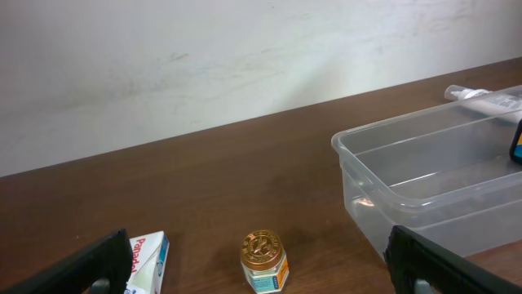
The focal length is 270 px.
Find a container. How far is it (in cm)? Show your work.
Location: (263, 254)
Endpoints: (242, 265), (285, 258)
Span in the image = √((285 - 242)² + (265 - 258)²) = 44 px
Real span ≈ 3.9 cm
Distance from the camera = focal length · real span / span in the image = 270 · 3.9 / 44 = 23.9 cm
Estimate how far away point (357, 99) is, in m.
0.632
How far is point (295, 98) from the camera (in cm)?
63.4
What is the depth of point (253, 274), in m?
0.238
